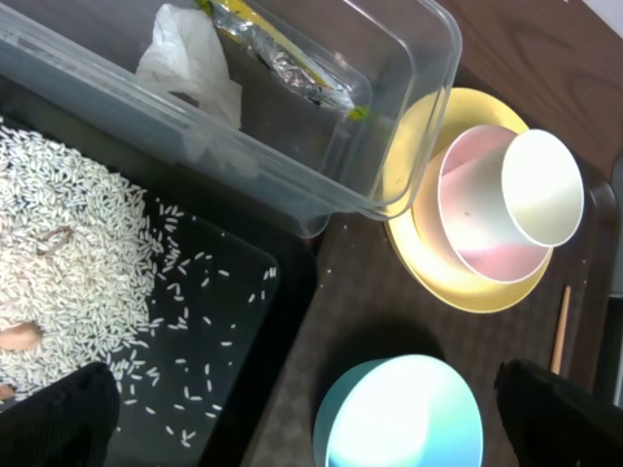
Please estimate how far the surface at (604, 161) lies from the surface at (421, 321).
Approximately 30 centimetres

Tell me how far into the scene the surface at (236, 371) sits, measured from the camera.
Approximately 27 centimetres

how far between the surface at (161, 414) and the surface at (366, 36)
Approximately 27 centimetres

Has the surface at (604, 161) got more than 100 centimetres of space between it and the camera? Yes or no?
No

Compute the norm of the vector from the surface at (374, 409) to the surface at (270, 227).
Approximately 15 centimetres

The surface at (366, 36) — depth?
Approximately 27 centimetres

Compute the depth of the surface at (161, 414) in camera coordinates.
Approximately 25 centimetres

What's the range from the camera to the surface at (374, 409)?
Approximately 30 centimetres

